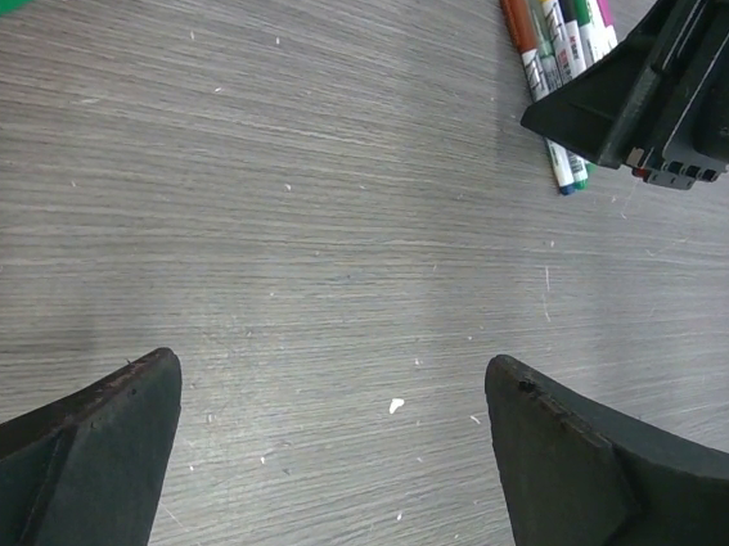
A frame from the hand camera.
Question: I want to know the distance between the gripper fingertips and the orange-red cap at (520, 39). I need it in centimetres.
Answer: 30.5

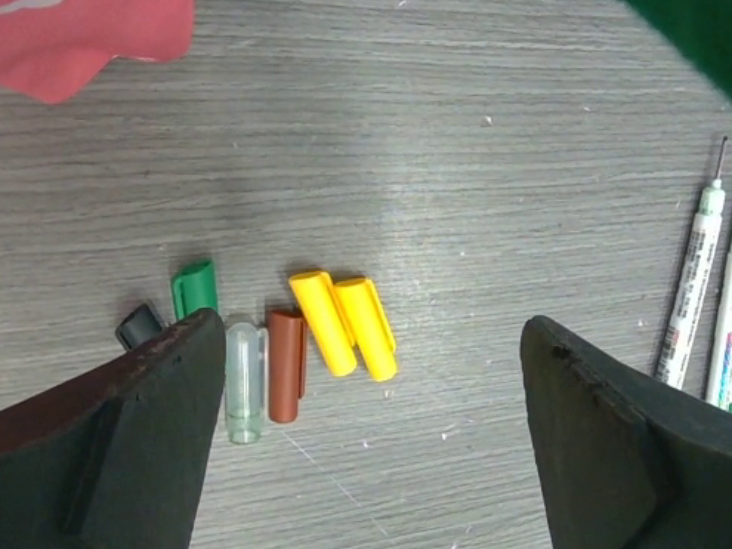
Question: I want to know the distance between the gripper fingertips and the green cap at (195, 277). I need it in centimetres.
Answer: 8.6

